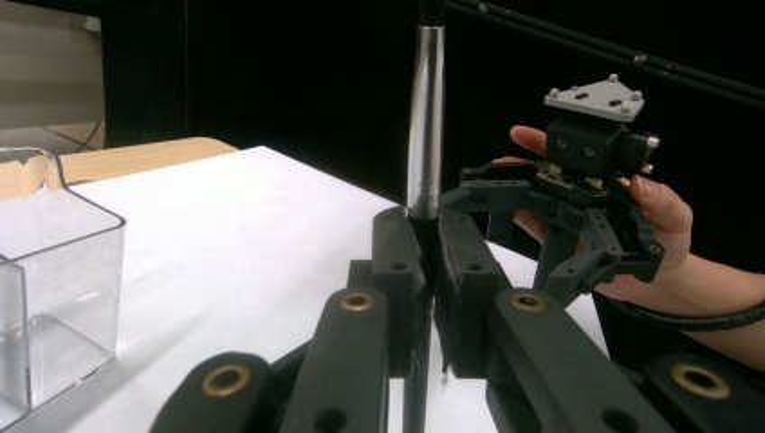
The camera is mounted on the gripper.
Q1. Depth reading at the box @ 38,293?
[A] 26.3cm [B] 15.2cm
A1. B

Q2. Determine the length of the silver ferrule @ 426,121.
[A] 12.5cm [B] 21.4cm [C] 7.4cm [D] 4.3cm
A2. D

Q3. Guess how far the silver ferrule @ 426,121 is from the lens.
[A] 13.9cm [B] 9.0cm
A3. B

